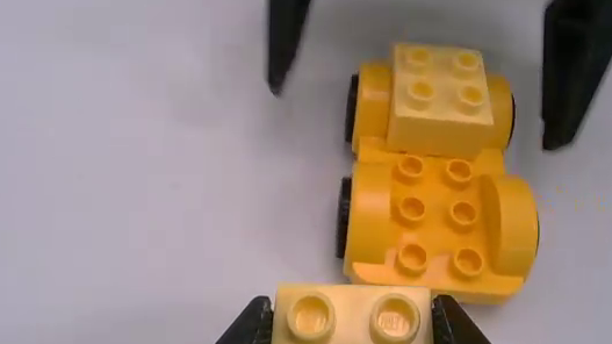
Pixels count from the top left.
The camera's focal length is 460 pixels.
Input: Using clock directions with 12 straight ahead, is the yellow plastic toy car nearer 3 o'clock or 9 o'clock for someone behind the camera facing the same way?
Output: 3 o'clock.
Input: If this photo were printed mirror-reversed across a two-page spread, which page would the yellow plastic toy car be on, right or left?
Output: Left.
